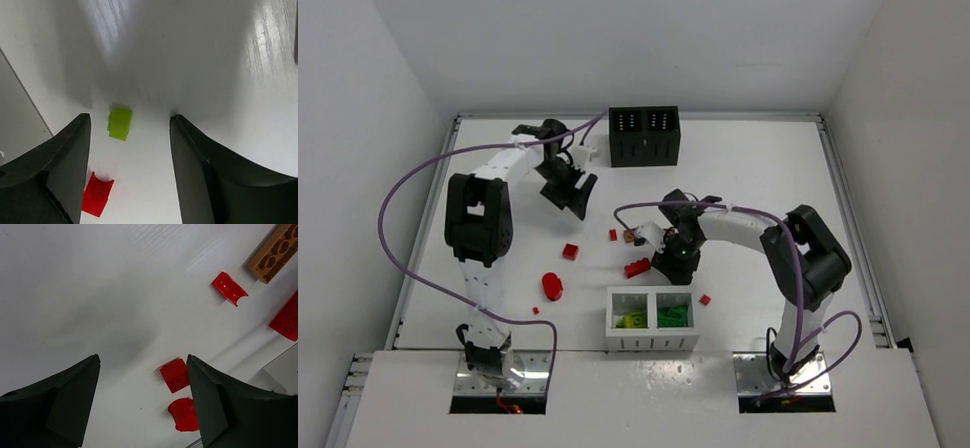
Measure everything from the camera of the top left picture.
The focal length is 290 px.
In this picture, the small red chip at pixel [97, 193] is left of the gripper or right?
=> Left.
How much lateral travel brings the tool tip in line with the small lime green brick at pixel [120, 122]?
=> 0.2 inches left.
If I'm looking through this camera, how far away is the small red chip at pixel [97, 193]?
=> About 7.3 inches.
